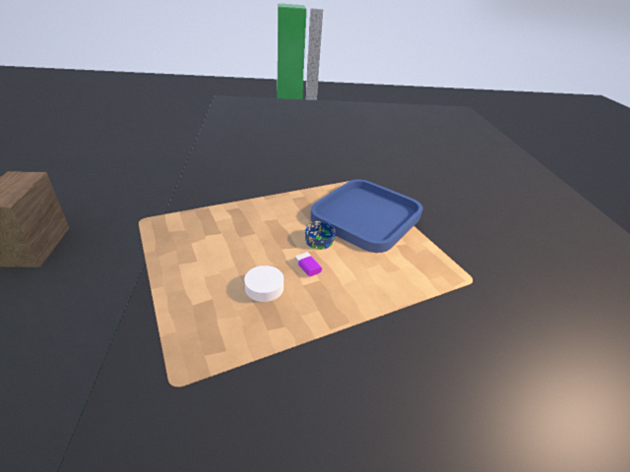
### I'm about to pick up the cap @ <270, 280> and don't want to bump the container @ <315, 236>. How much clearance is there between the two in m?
0.09

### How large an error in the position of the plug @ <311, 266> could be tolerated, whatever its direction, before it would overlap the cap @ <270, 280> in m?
0.04

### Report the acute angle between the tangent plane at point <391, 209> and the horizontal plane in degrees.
0

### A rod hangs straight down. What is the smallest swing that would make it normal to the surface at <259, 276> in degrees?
0

